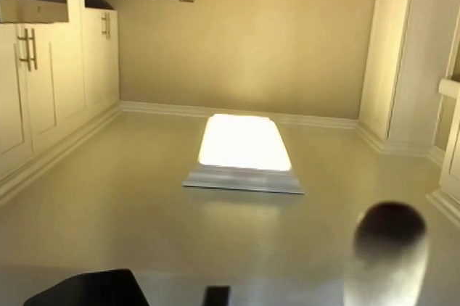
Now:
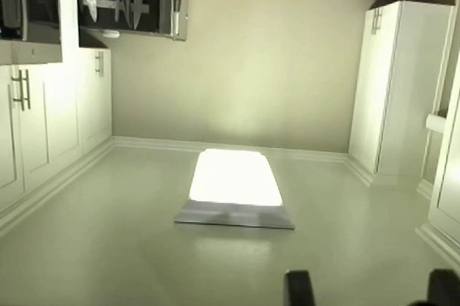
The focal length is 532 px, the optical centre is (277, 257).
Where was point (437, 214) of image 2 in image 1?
[448, 181]
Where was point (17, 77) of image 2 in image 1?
[23, 37]
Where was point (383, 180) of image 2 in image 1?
[394, 147]
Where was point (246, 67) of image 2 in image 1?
[255, 29]
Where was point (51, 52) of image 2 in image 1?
[56, 11]
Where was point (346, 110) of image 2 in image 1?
[357, 75]
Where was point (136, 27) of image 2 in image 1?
out of view
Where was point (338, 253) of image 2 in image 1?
[348, 218]
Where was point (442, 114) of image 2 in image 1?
[456, 78]
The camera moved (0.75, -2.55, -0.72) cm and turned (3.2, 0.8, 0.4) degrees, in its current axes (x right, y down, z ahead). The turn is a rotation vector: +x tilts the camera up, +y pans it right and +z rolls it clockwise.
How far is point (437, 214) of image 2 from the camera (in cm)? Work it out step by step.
Same point in image 1: (448, 181)
Lens distortion: small
Corrected for the turn = (448, 181) rotated by (-3.2, -0.8, -0.4) degrees = (438, 210)
Shift in y = 210 - 214 = -4 px, too small to triangulate
Depth by eye ≈ 240.6 cm
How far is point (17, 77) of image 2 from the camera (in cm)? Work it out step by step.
Same point in image 1: (23, 37)
Lens distortion: small
Corrected for the turn = (23, 37) rotated by (-3.2, -0.8, -0.4) degrees = (18, 71)
Shift in y = 71 - 77 = -6 px, too small to triangulate
Depth by eye ≈ 216.0 cm
